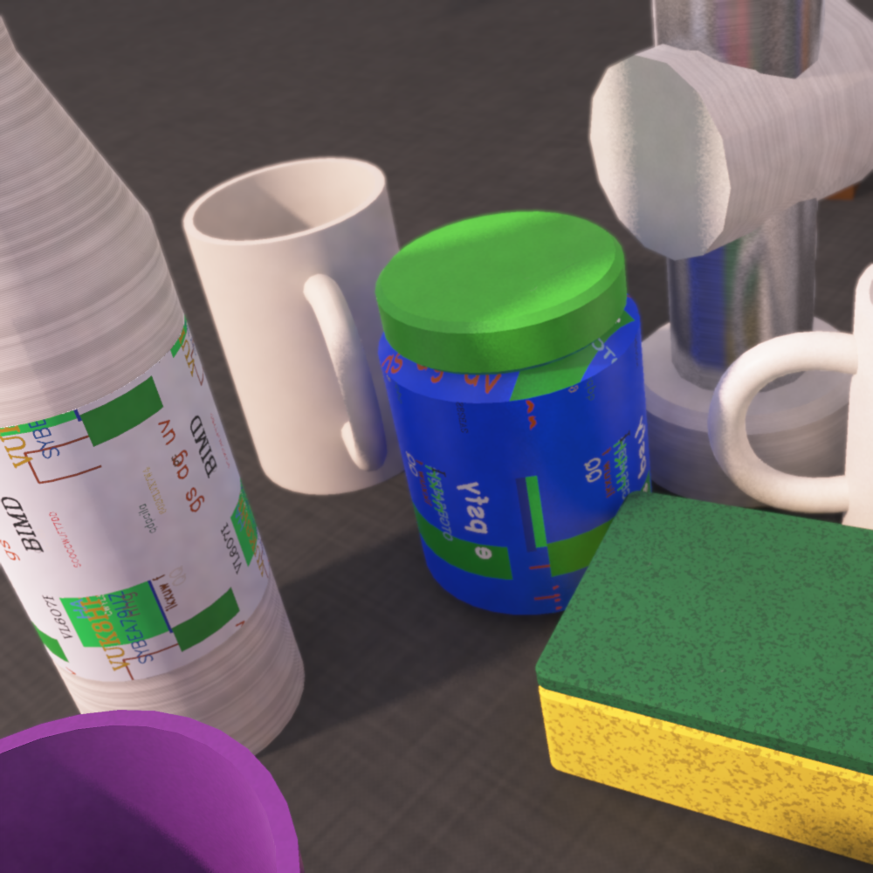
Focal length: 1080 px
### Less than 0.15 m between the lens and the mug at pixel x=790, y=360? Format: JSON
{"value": false}

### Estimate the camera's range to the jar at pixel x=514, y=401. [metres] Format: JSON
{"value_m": 0.262}

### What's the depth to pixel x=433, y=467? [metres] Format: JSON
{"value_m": 0.285}

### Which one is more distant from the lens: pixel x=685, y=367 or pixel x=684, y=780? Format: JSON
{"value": "pixel x=685, y=367"}

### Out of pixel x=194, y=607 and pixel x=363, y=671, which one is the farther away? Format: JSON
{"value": "pixel x=363, y=671"}

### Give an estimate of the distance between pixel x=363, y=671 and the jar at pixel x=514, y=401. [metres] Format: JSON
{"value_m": 0.095}

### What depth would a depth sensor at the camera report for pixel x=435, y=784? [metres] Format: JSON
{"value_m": 0.270}

